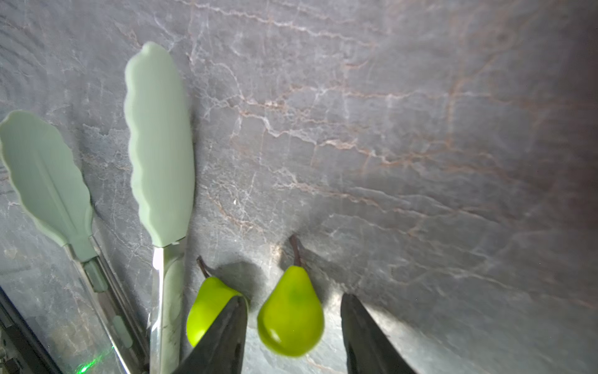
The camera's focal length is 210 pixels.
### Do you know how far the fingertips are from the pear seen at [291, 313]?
The pear seen at [291, 313] is 6 millimeters away.

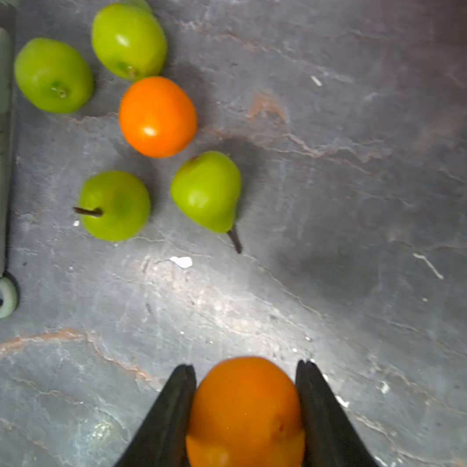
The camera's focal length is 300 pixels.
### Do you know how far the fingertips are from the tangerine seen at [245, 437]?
The tangerine seen at [245, 437] is 24 millimeters away.

